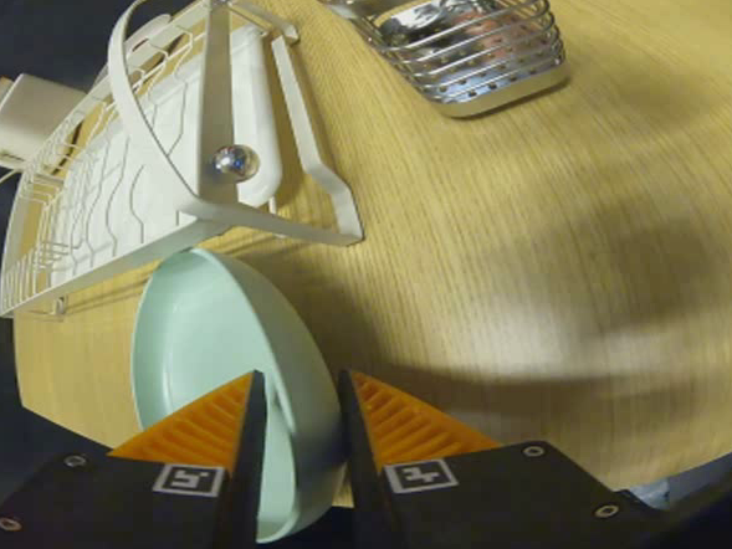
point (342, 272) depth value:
9 inches.
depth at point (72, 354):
15 inches.
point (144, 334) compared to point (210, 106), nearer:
Point (210, 106).
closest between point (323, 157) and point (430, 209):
Point (430, 209).
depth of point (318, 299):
9 inches.
